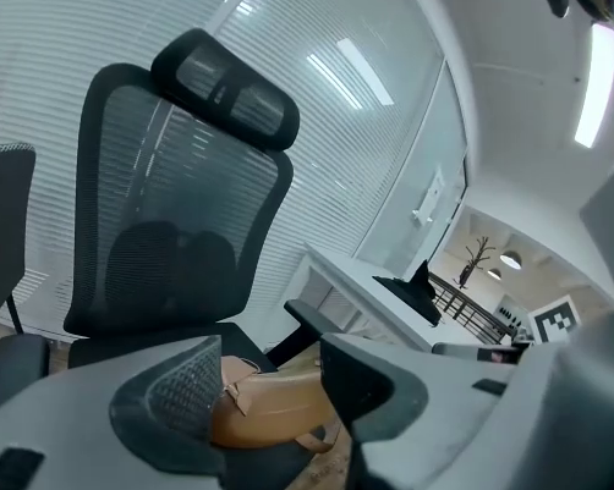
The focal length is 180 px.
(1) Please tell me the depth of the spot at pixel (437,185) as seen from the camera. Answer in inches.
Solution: 57.5 in
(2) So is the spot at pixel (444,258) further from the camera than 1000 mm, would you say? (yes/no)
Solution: yes
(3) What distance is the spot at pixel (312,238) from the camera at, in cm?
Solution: 85.9 cm
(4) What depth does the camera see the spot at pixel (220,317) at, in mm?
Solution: 506 mm
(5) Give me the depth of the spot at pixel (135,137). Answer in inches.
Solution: 8.8 in
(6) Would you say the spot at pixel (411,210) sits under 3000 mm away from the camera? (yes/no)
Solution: yes
